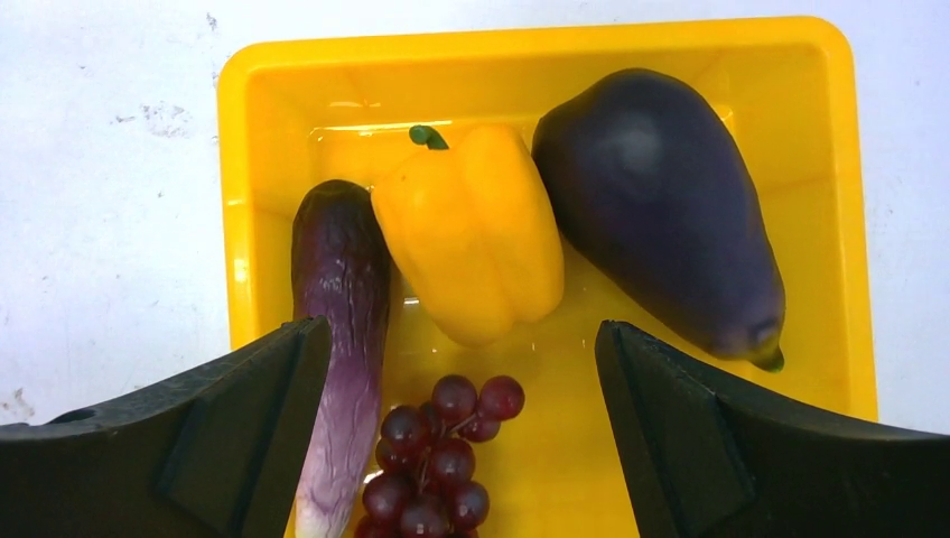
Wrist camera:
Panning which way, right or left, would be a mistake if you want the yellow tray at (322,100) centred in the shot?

Right

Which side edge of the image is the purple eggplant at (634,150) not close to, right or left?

Left

